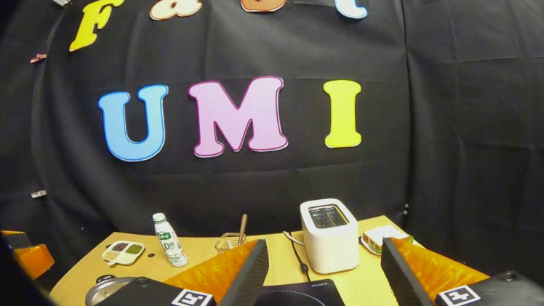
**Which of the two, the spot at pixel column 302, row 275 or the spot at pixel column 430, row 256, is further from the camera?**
the spot at pixel column 302, row 275

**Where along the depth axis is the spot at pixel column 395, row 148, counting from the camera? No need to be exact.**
39 in

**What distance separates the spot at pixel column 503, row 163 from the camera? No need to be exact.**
21 in

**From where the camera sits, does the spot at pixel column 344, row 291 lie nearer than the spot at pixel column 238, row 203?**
yes

